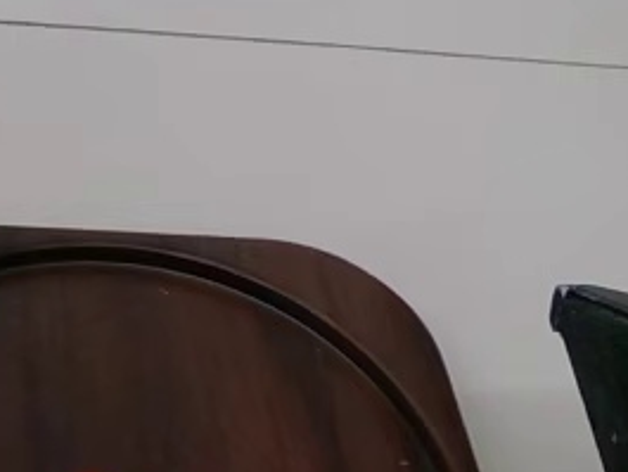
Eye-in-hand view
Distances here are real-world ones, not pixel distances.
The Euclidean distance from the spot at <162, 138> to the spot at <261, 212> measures 2.4 cm.
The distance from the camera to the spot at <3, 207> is 14.8 cm.
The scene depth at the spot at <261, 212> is 16.3 cm.
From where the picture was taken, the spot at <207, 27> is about 19.7 cm away.
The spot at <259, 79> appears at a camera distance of 18.9 cm.
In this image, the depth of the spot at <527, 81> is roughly 21.1 cm.
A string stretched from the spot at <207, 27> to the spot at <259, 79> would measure 1.9 cm.
